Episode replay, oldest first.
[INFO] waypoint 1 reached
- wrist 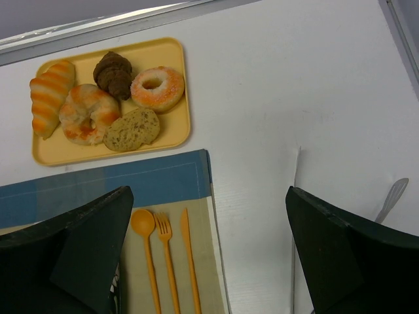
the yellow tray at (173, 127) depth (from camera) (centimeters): 45.7
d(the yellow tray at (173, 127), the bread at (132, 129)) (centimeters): 7.0
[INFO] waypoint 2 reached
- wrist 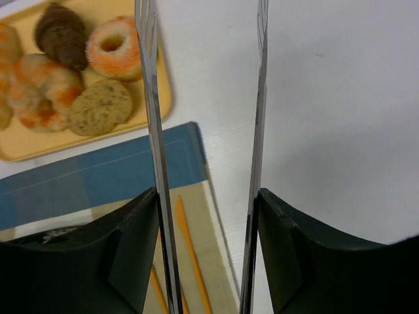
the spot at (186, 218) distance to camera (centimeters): 35.2
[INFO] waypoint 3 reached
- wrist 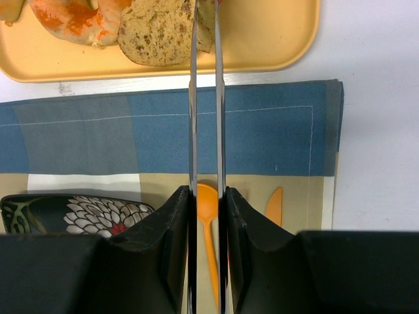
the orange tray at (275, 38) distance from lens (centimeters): 20.7
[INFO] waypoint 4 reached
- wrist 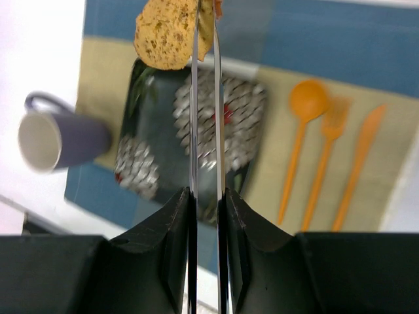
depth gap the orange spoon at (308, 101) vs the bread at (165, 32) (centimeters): 7.5
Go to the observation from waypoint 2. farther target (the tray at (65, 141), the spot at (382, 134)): tray at (65, 141)
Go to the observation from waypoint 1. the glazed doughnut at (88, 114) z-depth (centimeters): 45.7
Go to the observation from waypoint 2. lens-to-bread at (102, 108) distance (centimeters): 34.5
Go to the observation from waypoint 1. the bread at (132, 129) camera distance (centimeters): 43.9
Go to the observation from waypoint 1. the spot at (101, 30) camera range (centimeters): 52.9
